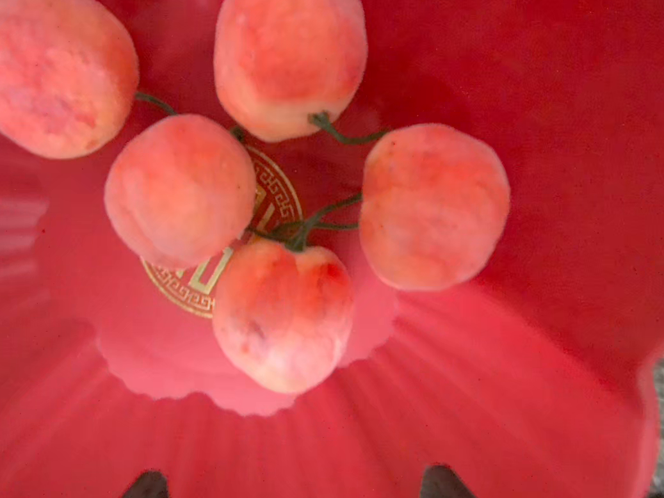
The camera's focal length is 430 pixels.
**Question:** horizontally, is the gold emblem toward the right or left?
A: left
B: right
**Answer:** A: left

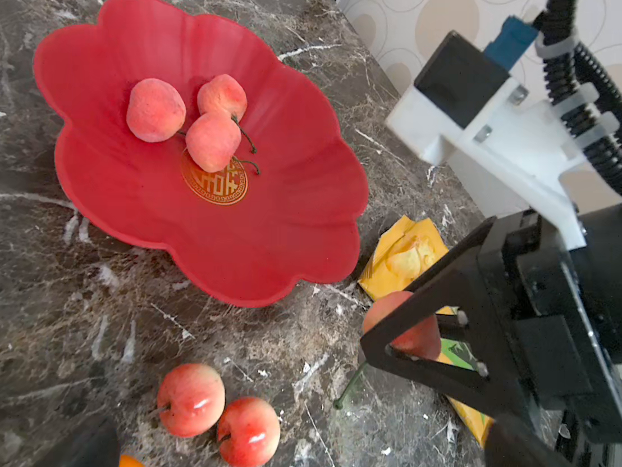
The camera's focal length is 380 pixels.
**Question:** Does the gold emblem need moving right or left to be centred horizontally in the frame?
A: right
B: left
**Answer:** A: right

